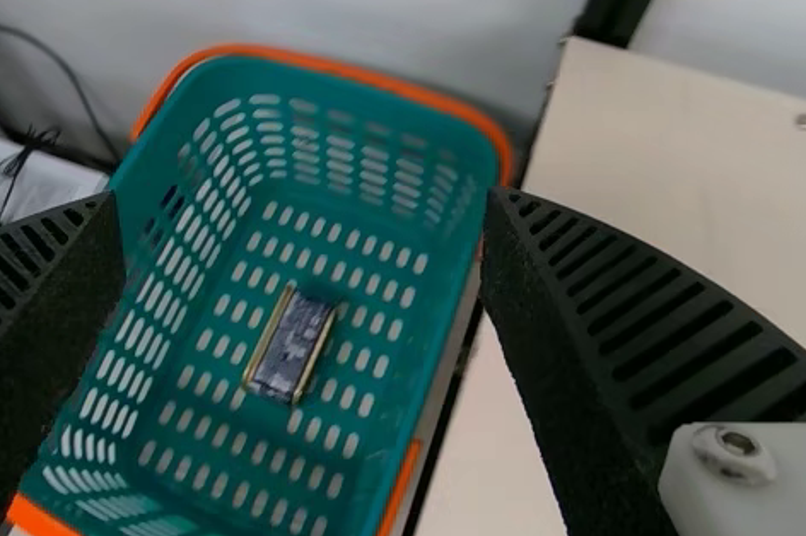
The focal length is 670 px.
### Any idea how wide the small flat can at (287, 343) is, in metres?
0.052 metres

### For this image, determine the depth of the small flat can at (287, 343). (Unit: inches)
23.0 inches

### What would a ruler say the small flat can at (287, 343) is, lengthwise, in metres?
0.095 metres

